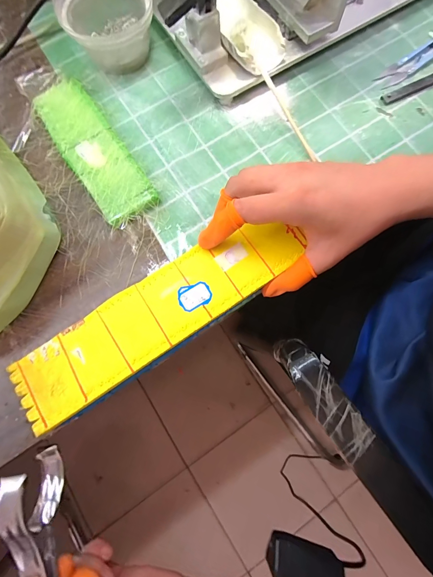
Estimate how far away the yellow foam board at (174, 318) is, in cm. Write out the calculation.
Opposite edges: (21, 405), (286, 226)
Physical span ~ 28.0 cm
Span in pixels = sqrt((286 - 21)**2 + (405 - 226)**2) = 320 px
Focal length ~ 290 px
Distance from the camera = focal length * physical span / span in pixels = 290 * 28.0 / 320 = 25.4 cm
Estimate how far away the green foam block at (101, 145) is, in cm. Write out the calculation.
Opposite edges: (50, 87), (138, 215)
Physical span ~ 16.5 cm
Span in pixels = sqrt((138 - 50)**2 + (215 - 87)**2) = 155 px
Distance from the camera = focal length * physical span / span in pixels = 290 * 16.5 / 155 = 30.9 cm
